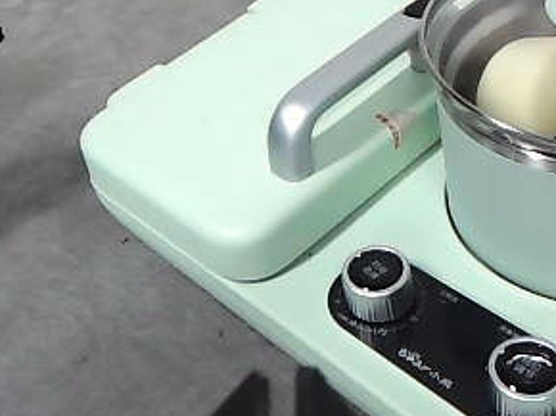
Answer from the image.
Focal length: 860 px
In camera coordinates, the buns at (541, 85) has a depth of 0.412 meters.
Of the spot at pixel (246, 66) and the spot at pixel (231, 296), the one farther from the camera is the spot at pixel (246, 66).
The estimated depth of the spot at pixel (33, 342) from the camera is 0.512 meters.
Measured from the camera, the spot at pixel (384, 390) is 0.382 meters away.
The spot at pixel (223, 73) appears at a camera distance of 0.517 meters.
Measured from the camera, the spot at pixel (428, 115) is 0.474 meters away.
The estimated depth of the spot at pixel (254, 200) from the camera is 0.434 meters.
